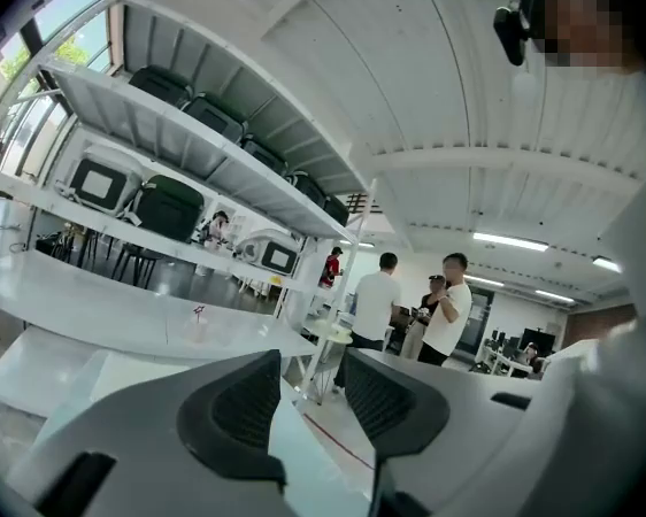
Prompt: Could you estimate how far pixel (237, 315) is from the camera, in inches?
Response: Around 46.8 in

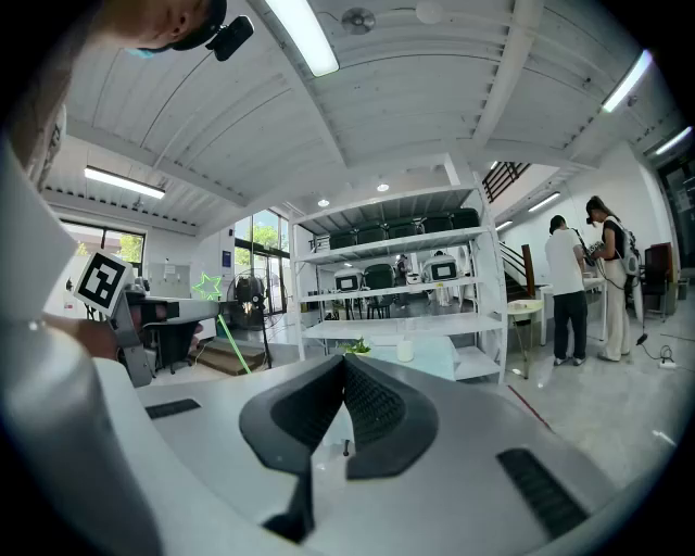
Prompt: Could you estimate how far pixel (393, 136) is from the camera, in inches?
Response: Around 68.4 in

